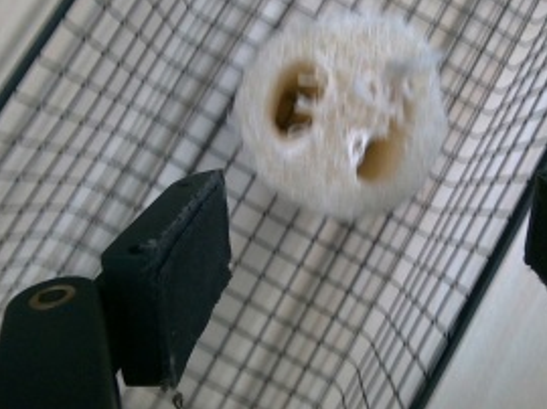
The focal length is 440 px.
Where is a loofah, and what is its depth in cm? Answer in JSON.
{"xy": [345, 126], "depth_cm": 12.6}
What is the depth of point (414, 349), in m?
0.204
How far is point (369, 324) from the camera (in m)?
0.202
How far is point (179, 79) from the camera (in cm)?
20.2
